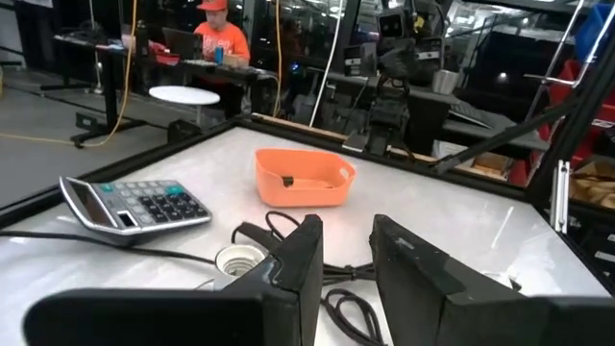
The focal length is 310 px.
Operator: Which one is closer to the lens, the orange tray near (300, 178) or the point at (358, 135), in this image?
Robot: The orange tray near (300, 178).
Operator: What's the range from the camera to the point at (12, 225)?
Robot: 342 millimeters.
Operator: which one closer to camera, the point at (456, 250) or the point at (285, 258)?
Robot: The point at (285, 258).
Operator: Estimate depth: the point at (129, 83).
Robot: 2434 millimeters.
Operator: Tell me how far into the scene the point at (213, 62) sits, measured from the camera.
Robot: 2149 millimeters.
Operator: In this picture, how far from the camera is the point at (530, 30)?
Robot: 2604 millimeters.
